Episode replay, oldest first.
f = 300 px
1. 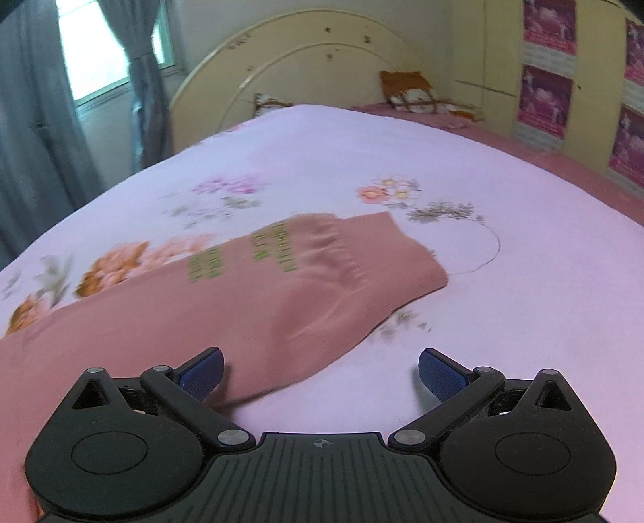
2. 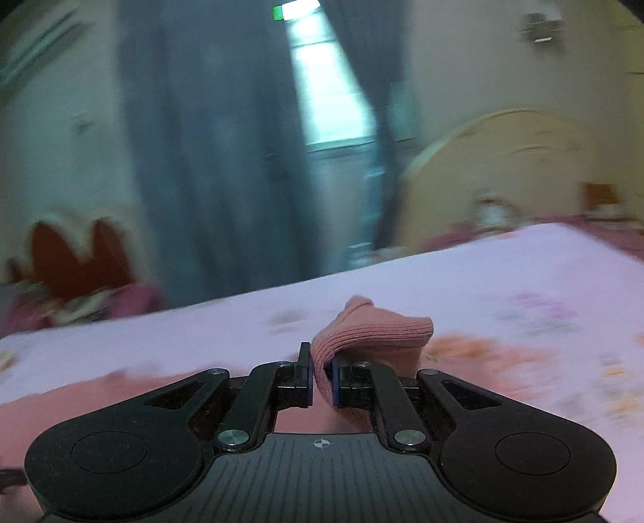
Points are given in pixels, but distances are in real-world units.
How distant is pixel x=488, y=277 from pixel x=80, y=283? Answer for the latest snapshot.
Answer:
189.3 centimetres
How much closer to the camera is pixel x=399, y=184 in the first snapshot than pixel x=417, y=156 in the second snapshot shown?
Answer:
87.8 centimetres
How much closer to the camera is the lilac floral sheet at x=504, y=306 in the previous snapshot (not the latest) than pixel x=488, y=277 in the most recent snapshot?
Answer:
23.4 centimetres
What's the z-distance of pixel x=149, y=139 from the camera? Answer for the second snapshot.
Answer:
105.5 centimetres
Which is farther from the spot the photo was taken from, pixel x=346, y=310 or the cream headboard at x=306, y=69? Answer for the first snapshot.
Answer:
the cream headboard at x=306, y=69
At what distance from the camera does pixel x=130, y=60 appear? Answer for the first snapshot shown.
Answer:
73.0 centimetres
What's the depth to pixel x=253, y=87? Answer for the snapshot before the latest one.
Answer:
113.4 centimetres
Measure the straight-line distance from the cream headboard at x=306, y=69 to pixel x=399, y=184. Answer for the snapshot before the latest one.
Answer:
128.5 centimetres
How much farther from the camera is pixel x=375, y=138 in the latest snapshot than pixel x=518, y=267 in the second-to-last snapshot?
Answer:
89.5 centimetres
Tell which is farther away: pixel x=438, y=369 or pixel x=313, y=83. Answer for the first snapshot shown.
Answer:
pixel x=313, y=83
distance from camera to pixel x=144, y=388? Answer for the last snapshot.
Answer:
33.0 centimetres
